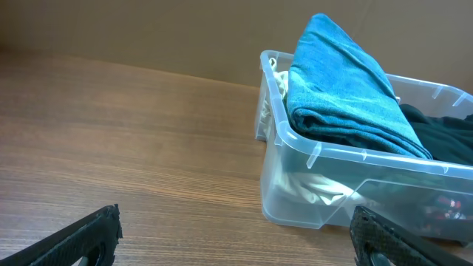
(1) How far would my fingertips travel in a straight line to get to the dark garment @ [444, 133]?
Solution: Close to 39.4 cm.
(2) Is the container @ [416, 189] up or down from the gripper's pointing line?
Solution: In the gripper frame, the vertical direction toward the container @ [416, 189] is down.
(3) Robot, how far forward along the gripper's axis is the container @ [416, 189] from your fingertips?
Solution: 12.3 cm from the fingertips.
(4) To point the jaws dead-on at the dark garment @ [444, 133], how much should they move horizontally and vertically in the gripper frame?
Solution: It's 30.2 cm to the right and 7.9 cm down.
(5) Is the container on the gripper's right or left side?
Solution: Right, that's it.
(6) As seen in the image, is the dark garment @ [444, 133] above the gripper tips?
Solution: Yes.
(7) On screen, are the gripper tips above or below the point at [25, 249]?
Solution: In the 2D image, the gripper tips are above the point at [25, 249].
